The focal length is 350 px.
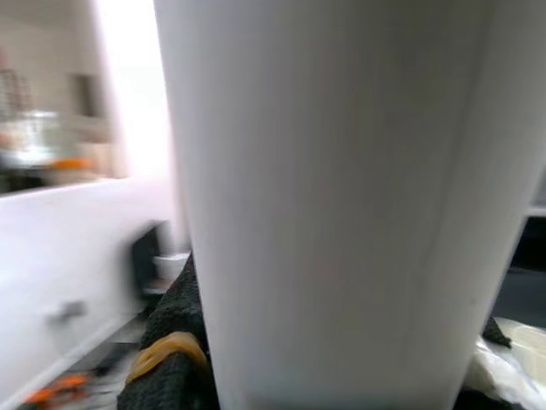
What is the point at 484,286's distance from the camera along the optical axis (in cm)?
5.9

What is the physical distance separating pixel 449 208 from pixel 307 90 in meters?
0.025

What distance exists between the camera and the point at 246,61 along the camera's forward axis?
43mm

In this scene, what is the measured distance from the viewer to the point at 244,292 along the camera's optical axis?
57mm

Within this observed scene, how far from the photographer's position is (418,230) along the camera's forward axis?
0.049m

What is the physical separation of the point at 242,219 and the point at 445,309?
36mm

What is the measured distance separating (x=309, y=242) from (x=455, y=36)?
0.102ft

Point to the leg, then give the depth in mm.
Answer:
[343, 206], 47 mm

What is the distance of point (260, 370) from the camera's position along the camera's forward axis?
62mm

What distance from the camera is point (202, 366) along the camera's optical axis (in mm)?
69

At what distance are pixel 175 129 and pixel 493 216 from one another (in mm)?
51

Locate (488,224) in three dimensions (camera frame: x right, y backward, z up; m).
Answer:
(0.032, -0.052, -0.003)

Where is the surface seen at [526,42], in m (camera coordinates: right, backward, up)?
(0.030, -0.041, 0.019)

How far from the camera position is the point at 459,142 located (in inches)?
1.75

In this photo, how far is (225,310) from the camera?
0.062 meters
